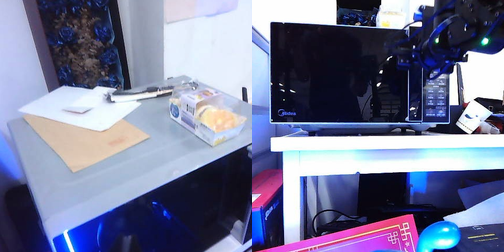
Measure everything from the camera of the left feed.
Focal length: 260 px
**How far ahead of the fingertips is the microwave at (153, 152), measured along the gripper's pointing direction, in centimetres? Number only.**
29.3

